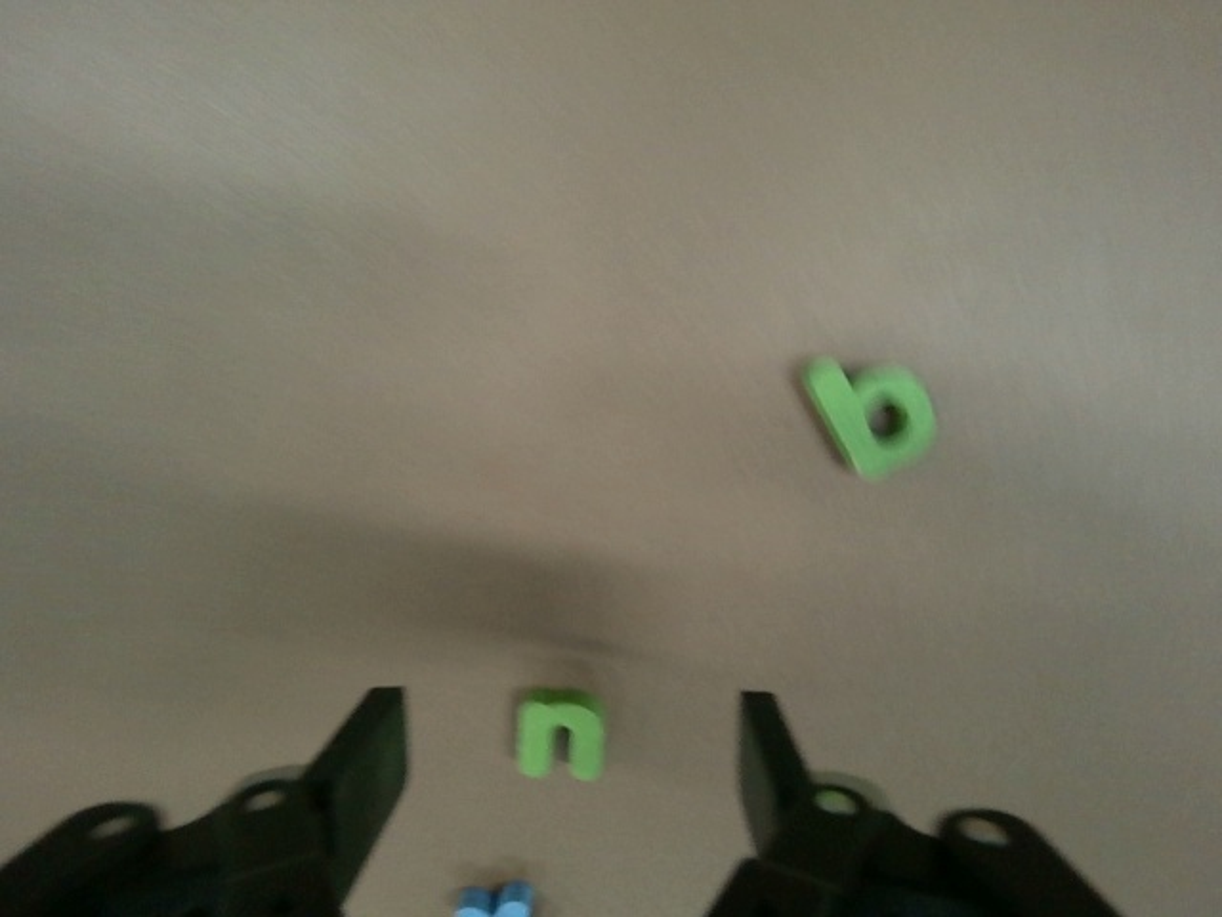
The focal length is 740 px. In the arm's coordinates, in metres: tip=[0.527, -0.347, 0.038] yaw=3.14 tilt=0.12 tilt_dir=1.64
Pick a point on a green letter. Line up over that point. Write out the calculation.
Green letter: at (548, 711)
Going straight down, the gripper lands at: (578, 660)
Gap right in the image ≈ -0.008 m
Gap up in the image ≈ -0.012 m
Image right, in the arm's axes = (cos(yaw), sin(yaw)) = (cos(3.14), sin(3.14)) = (-1.000, 0.002)
Image up, in the arm's axes = (-sin(yaw), cos(yaw)) = (-0.002, -1.000)
Move = gap right · image right + gap up · image up = -0.008 · (-1.000, 0.002) + (-0.012) · (-0.002, -1.000) = (0.008, 0.012) m
Target = tip + move = (0.527, -0.347) + (0.008, 0.012) = (0.535, -0.335) m
Length of the move = √(0.008² + 0.012²) = 0.014 m
Lined up already (within 0.02 m)? 0.014 < 0.02, so yes
